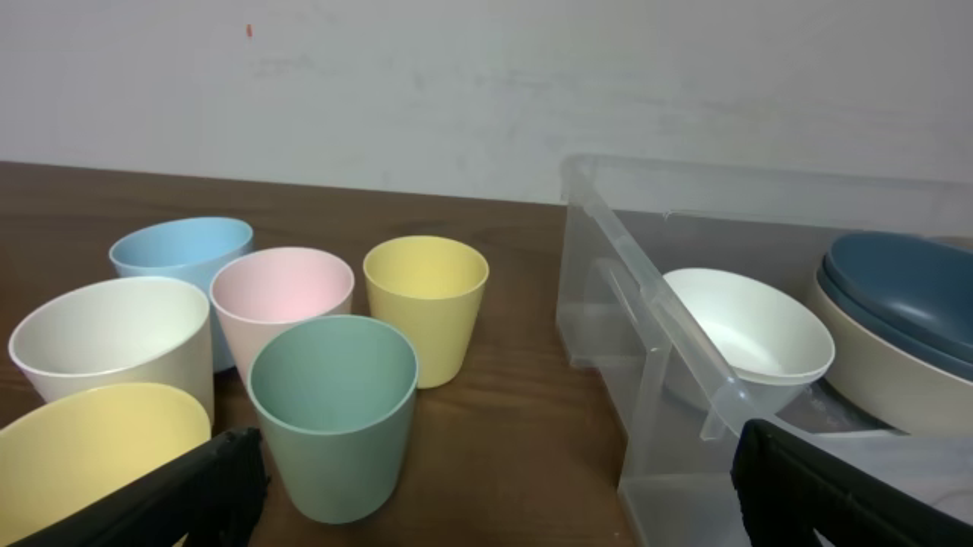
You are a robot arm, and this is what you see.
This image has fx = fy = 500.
The side of the gripper that the container at (663, 215) is on is the right.
The gap between the jaw tips and the yellow bowl at (116, 430) is about twenty centimetres.
The lateral offset of the green cup at (332, 377) from the gripper fingertips is nine centimetres to the left.
The gripper's remaining advance to be level with the container at (663, 215) is twenty-nine centimetres.
